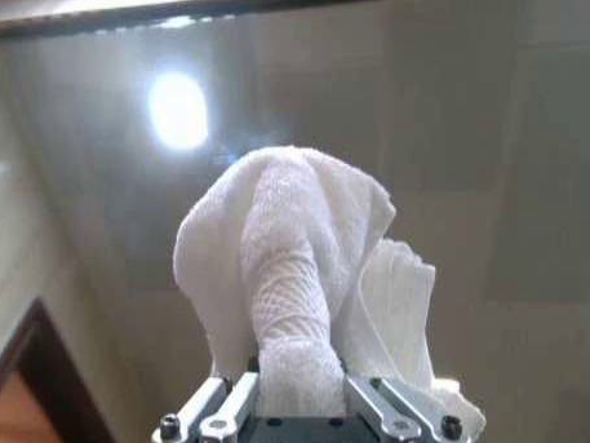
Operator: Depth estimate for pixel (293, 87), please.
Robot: Roughly 1039 millimetres from the viewpoint.
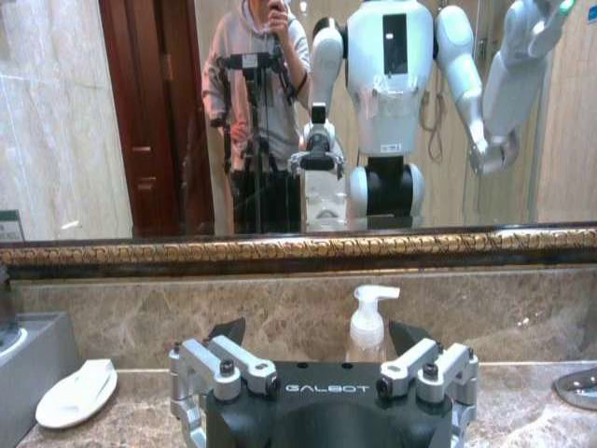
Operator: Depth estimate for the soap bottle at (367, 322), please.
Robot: Roughly 356 millimetres from the viewpoint.
